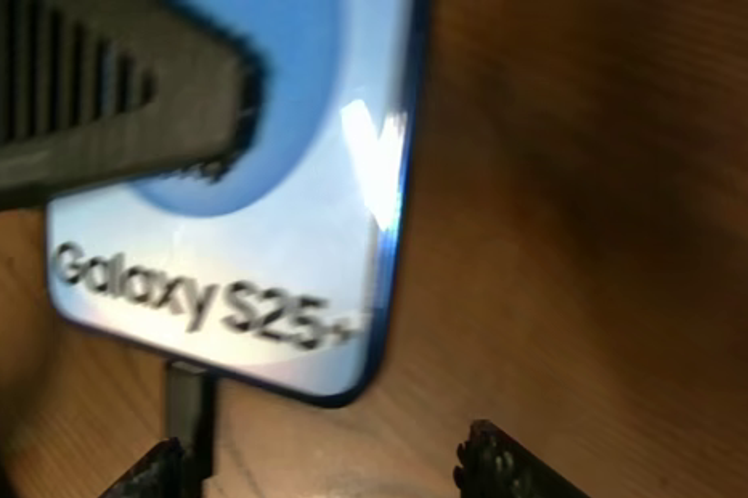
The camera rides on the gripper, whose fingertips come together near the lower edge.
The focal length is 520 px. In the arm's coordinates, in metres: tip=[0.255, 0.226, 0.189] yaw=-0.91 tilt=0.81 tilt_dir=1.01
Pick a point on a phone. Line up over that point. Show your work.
Phone: pixel (228, 270)
Going straight down, the gripper lands at: (437, 466)
Error right in the picture ≈ -0.006 m
Error up in the picture ≈ 0.034 m
Picture right, in the arm's axes = (cos(yaw), sin(yaw)) = (cos(-0.91), sin(-0.91)) = (0.614, -0.790)
Picture up, in the arm's axes = (-sin(yaw), cos(yaw)) = (0.790, 0.614)
Move = error right × picture right + error up × picture up = -0.006 × (0.614, -0.790) + 0.034 × (0.790, 0.614) = (0.023, 0.026) m
Goal = tip + move = (0.255, 0.226) + (0.023, 0.026) = (0.278, 0.252) m
Distance to move = √(0.023² + 0.026²) = 0.035 m
Already lined up (within 0.02 m)? 0.035 ≥ 0.02, so no
